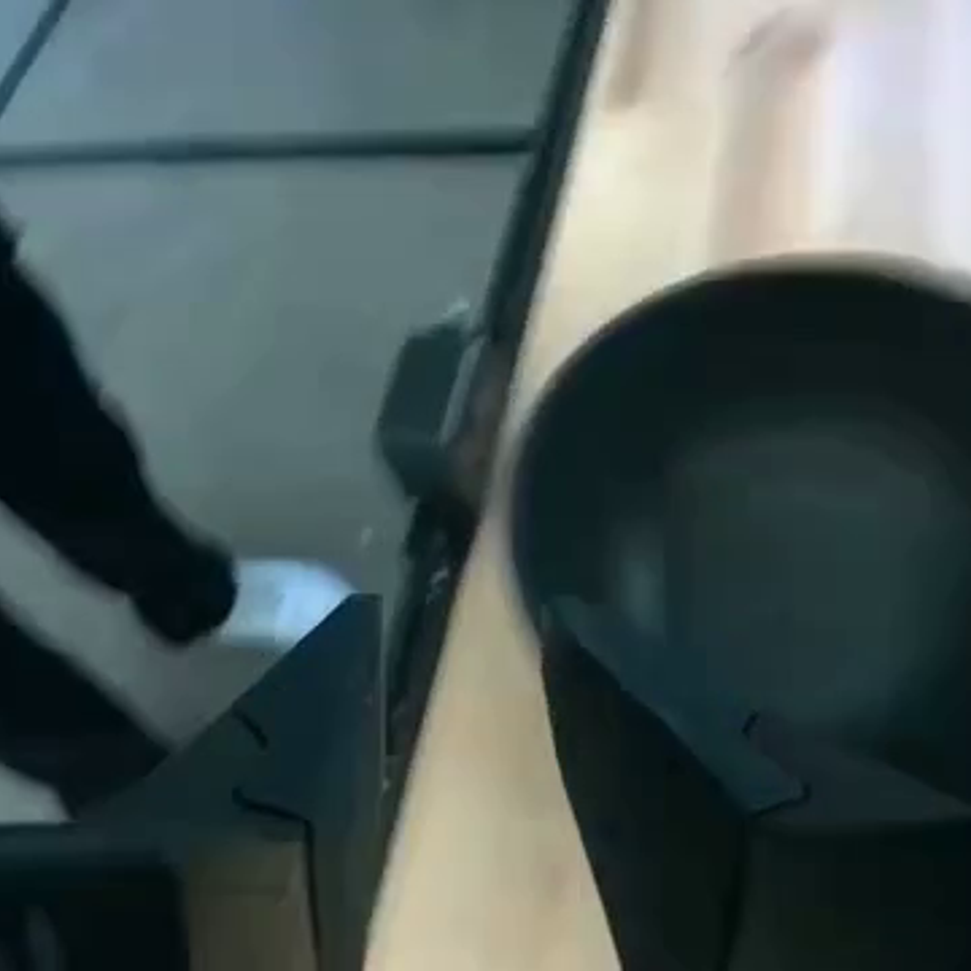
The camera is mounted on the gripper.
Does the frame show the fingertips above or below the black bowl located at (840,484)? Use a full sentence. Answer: The fingertips appear below the black bowl located at (840,484) in the frame.
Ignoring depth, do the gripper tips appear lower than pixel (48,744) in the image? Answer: No.
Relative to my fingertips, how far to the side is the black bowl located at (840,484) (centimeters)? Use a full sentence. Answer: The off-center distance of the black bowl located at (840,484) from the gripper centerline is 12 centimetres to the right.
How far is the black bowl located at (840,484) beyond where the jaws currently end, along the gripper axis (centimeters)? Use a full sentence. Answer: The forward offset of the black bowl located at (840,484) from the gripper's fingertips along the approach axis is 14 centimetres.
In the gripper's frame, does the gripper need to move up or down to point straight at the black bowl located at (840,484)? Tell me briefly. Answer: Shift down.
